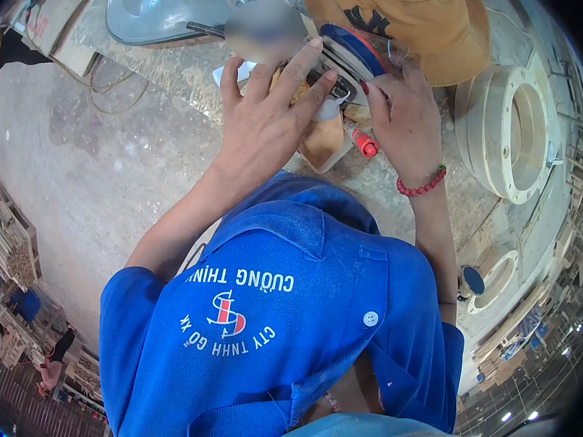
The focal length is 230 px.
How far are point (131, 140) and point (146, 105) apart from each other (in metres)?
0.235

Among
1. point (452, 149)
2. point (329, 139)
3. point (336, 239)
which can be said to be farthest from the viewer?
point (452, 149)

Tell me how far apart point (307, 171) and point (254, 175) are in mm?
175

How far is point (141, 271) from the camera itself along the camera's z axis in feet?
0.652

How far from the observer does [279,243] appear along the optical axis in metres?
0.164

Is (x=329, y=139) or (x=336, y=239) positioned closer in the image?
(x=336, y=239)

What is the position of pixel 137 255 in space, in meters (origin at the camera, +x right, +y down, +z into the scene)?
(-0.199, 0.048, 0.238)

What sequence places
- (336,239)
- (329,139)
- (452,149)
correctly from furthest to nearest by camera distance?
1. (452,149)
2. (329,139)
3. (336,239)

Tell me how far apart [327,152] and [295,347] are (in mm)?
255

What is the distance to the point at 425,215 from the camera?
213 mm

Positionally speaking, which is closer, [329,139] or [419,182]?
[419,182]

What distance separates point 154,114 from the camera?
984 mm

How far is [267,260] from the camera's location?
15.7cm

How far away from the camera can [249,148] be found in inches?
7.93

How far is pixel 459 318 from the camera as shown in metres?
0.673

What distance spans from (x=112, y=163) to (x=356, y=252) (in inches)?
59.89

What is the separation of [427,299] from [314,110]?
212 millimetres

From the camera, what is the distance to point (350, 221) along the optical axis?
0.983 ft

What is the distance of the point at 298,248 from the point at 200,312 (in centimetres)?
8.3

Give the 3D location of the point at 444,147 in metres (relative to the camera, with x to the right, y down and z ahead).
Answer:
(0.323, -0.147, 0.372)

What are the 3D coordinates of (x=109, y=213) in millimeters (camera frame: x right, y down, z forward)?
(-1281, -42, 1200)

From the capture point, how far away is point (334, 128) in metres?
0.298
